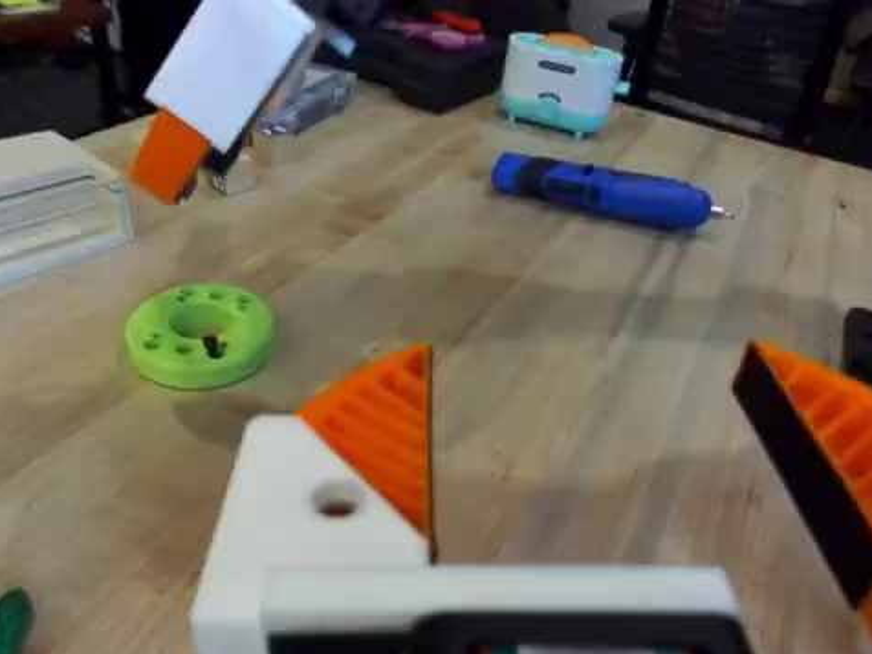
How wide is the lime-green disc where the fingers would close on it? Round it. Use a full sentence.
Answer: The true width of the lime-green disc is 9 cm.
